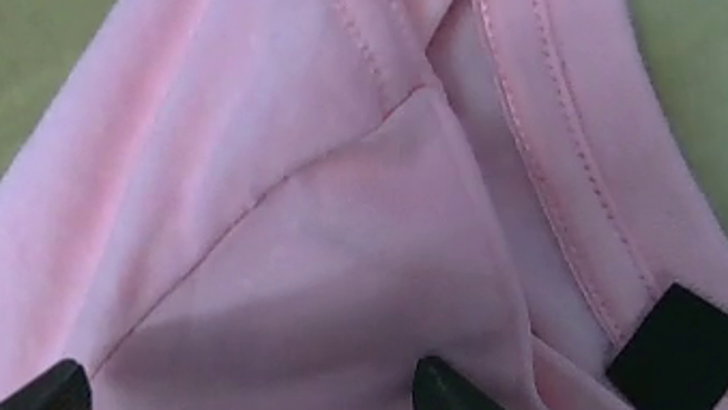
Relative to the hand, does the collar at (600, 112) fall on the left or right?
right
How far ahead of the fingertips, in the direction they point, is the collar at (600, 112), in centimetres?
approx. 2.3 centimetres
